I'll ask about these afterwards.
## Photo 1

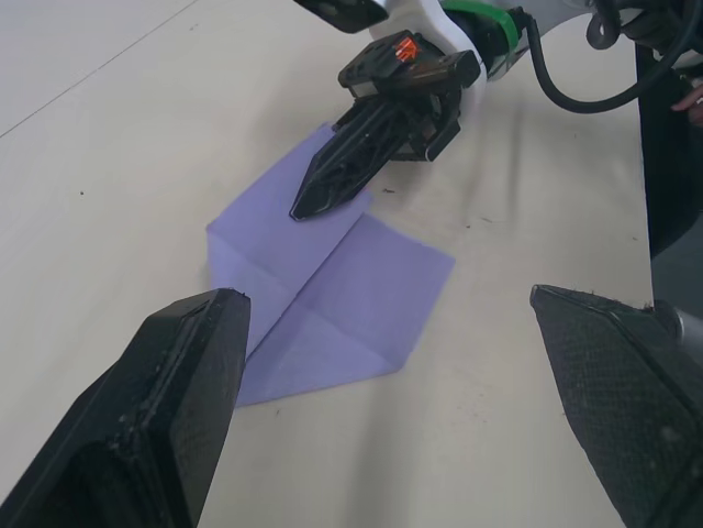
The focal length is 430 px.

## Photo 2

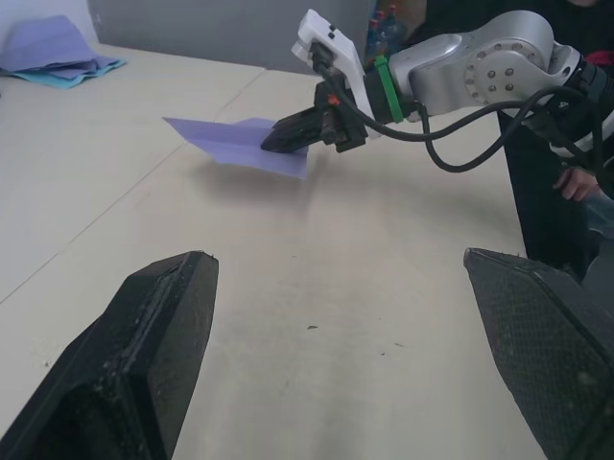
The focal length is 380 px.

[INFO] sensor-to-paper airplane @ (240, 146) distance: 34.5 cm
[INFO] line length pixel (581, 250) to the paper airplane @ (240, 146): 87.4 cm
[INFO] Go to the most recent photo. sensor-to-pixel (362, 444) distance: 20.8 cm
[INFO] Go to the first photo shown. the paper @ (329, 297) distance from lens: 21.5 cm
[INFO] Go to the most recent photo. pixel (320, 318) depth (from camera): 27.2 cm
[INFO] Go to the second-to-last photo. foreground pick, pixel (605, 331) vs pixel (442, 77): pixel (605, 331)
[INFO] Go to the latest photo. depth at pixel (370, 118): 30.8 cm
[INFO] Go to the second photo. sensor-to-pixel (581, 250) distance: 86.1 cm
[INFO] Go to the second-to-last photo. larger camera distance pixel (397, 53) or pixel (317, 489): pixel (397, 53)
